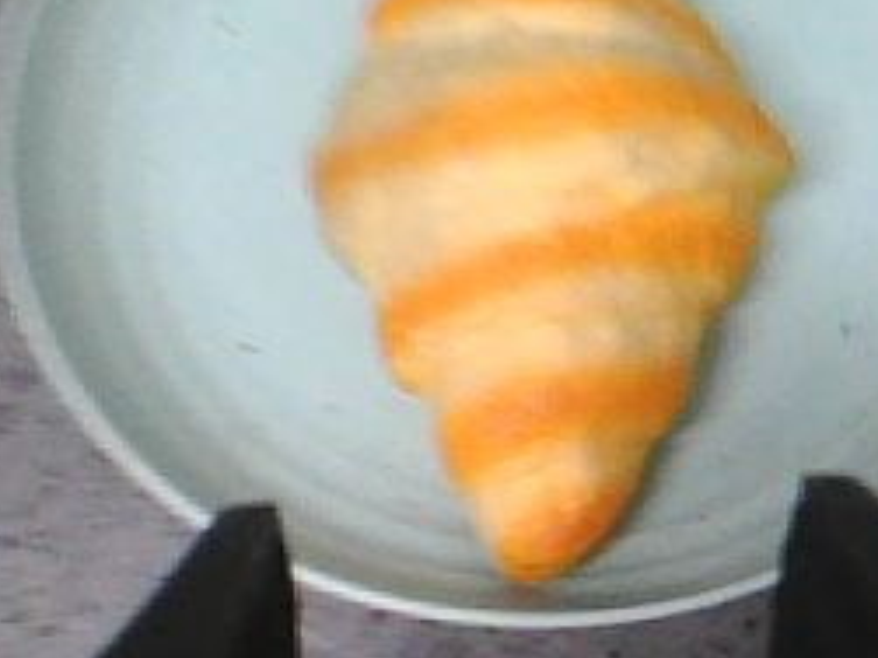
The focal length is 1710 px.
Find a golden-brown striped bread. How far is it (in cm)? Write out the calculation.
Position in the image: (550, 162)
Endpoints: (359, 275), (739, 73)
Size in the image = sqrt((739 - 359)^2 + (275 - 73)^2) = 430 px
True size ≈ 7.8 cm
Distance from the camera = focal length * true size / size in the image = 1710 * 7.8 / 430 = 31.0 cm
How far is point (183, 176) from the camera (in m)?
0.339
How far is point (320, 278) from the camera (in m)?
0.329
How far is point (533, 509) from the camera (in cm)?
28.0
